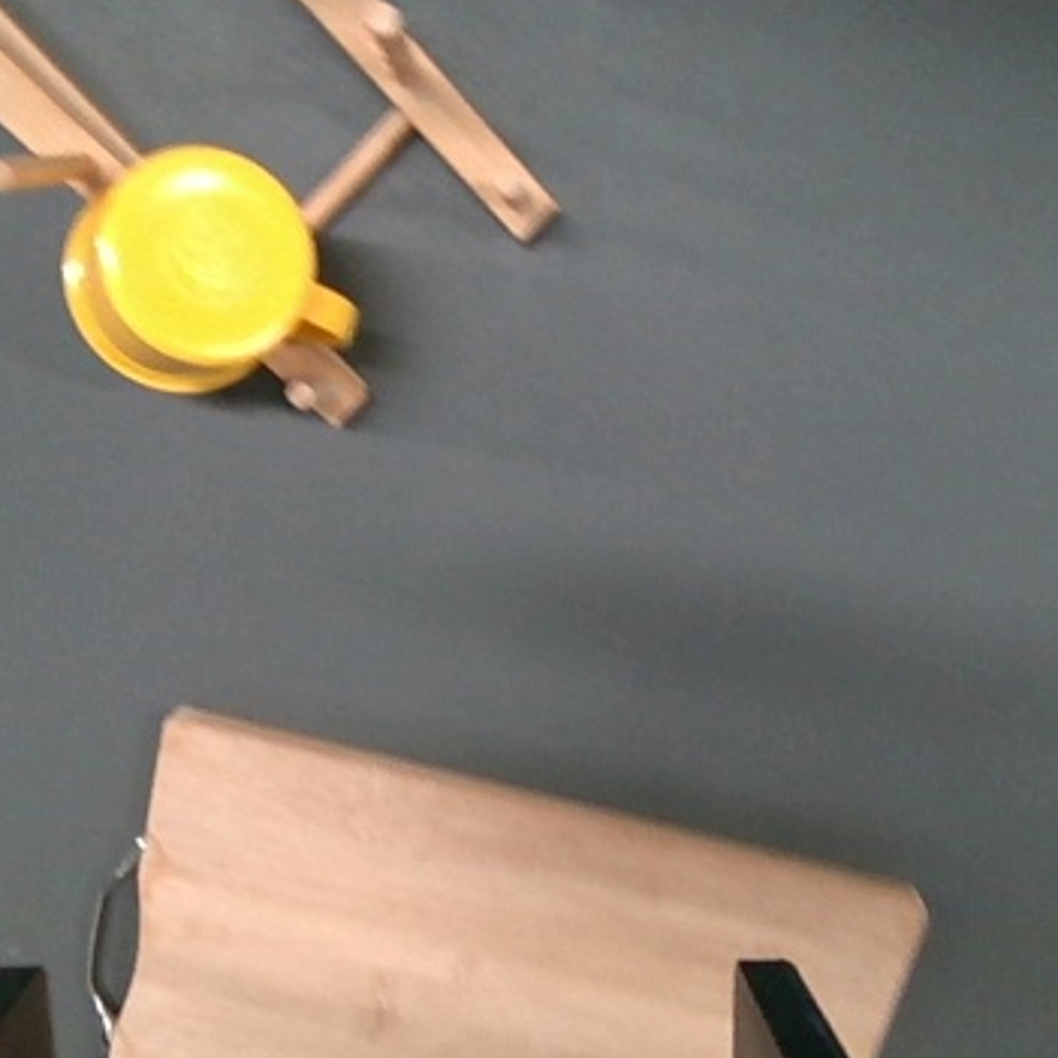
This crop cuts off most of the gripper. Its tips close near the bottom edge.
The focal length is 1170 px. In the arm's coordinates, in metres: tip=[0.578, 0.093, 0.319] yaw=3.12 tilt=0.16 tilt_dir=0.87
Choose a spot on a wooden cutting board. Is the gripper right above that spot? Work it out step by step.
Wooden cutting board: pixel (495, 1011)
Where the gripper would land: (525, 581)
Offset right in the image ≈ -0.015 m
Offset up in the image ≈ -0.191 m
Image right, in the arm's axes = (cos(yaw), sin(yaw)) = (cos(3.12), sin(3.12)) = (-1.000, 0.022)
Image up, in the arm's axes = (-sin(yaw), cos(yaw)) = (-0.022, -1.000)
Move = offset right × image right + offset up × image up = -0.015 × (-1.000, 0.022) + (-0.191) × (-0.022, -1.000) = (0.019, 0.191) m
Goal = tip + move = (0.578, 0.093) + (0.019, 0.191) = (0.597, 0.284) m
Length of the move = √(0.019² + 0.191²) = 0.192 m
Lined up (within 0.02 m)? 0.192 ≥ 0.02, so no
